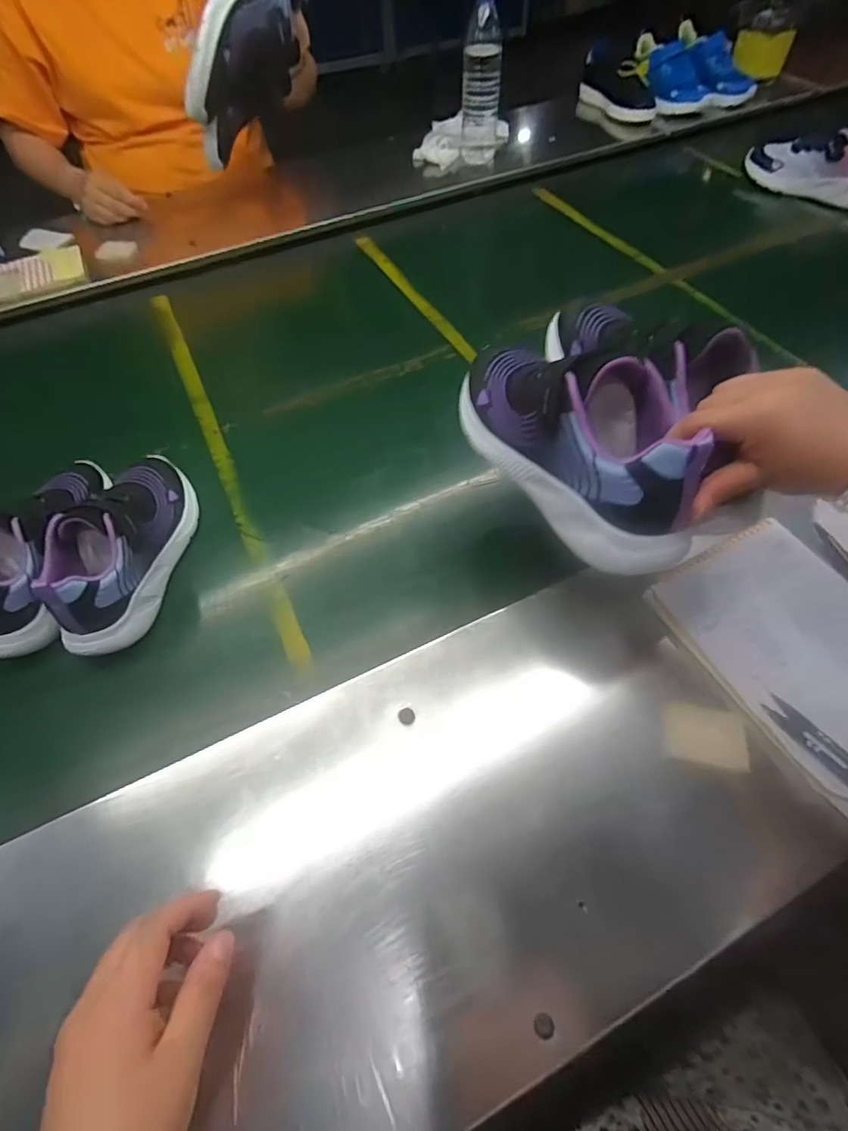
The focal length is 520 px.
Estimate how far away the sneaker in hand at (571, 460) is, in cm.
37.8
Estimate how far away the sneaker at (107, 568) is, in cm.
48.6
